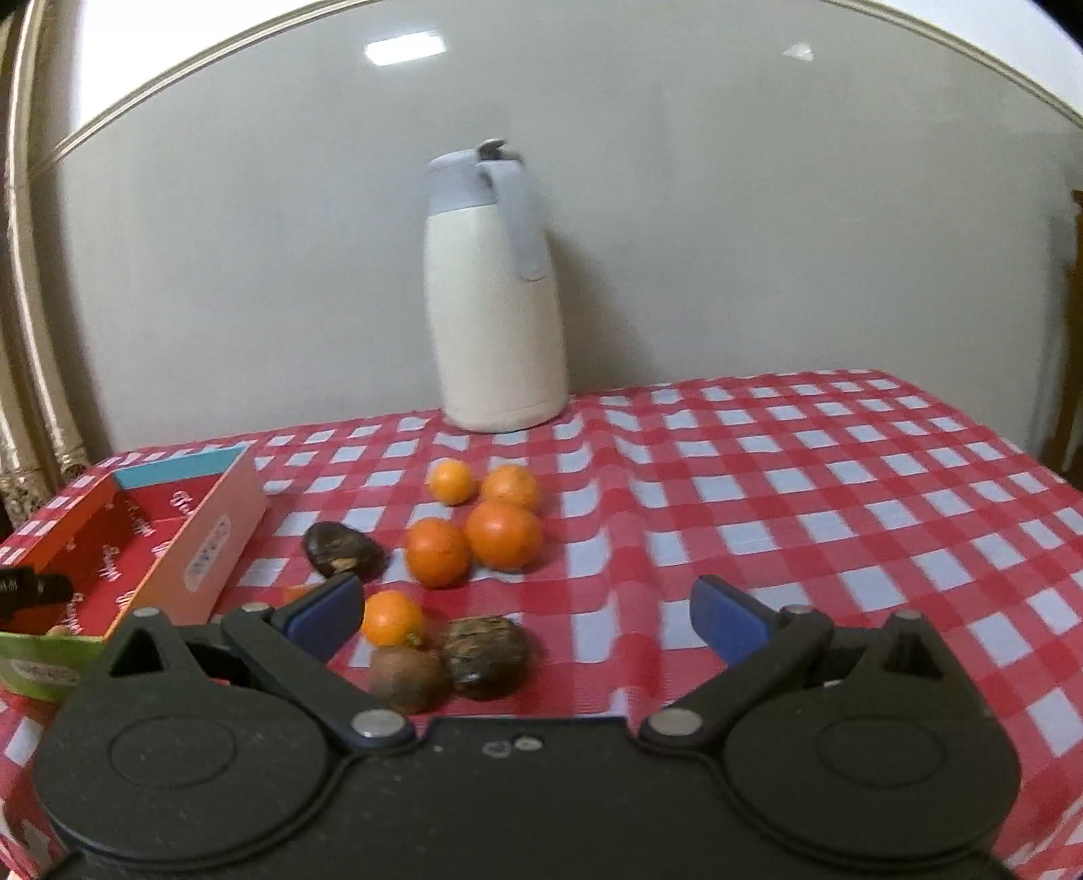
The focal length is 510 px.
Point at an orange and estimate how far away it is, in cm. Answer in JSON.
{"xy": [438, 551], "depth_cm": 26.6}
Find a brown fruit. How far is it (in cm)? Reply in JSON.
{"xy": [407, 679], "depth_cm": 19.0}
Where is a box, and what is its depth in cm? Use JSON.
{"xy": [160, 533], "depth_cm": 35.8}
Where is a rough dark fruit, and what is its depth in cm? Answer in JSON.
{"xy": [487, 652], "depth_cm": 20.1}
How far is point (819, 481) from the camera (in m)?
0.33
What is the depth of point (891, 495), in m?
0.29
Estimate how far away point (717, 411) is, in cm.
46.2
